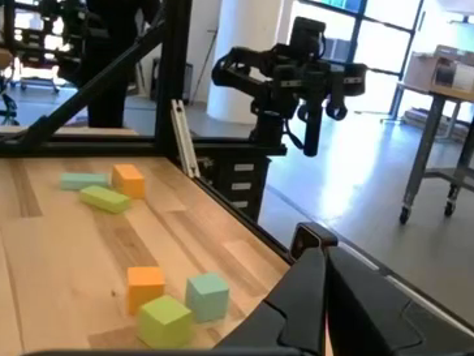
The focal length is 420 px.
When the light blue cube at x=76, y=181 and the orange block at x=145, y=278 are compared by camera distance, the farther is the light blue cube.
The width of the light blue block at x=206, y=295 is 4 centimeters.
